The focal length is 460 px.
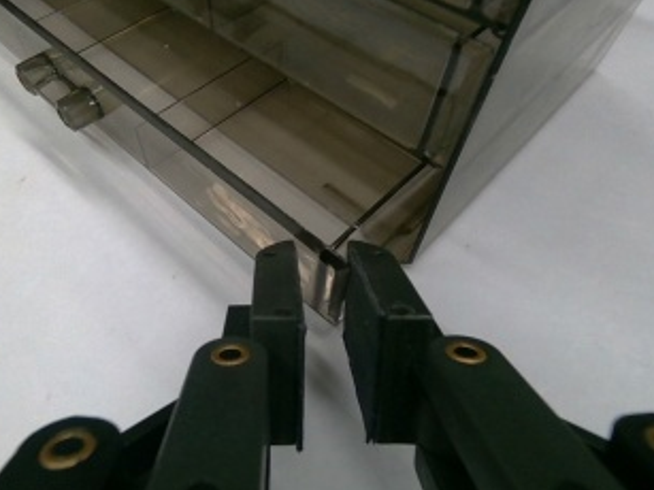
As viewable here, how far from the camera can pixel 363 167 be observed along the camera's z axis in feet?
0.508

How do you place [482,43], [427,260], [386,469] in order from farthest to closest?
1. [427,260]
2. [386,469]
3. [482,43]

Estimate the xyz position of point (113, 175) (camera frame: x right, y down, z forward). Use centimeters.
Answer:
(-7.1, -2.3, 14.8)

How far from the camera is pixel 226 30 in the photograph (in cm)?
12.9

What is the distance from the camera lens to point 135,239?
0.136 meters

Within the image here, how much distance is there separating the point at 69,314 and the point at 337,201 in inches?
3.28

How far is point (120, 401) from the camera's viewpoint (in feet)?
0.360

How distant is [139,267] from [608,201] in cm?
15.0

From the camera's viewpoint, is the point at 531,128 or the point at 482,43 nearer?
the point at 482,43

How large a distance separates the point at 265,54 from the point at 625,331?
0.124 m

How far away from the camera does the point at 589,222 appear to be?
154 millimetres

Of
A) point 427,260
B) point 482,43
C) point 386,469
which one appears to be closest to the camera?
point 482,43

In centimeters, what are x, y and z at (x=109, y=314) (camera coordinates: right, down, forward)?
(-6.0, 1.9, 12.2)

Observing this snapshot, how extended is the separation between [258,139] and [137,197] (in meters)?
0.046

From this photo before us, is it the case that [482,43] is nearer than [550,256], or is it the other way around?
[482,43]

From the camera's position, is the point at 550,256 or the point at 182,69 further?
the point at 182,69

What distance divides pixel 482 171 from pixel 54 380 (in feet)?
0.411

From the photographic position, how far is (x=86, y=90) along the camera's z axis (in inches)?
5.02

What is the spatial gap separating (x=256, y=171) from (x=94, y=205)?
0.053 metres

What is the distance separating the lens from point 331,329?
11.3cm

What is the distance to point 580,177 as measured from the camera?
165mm

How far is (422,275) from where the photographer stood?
13.6cm

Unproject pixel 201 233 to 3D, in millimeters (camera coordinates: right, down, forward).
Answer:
(-39, -4, 139)
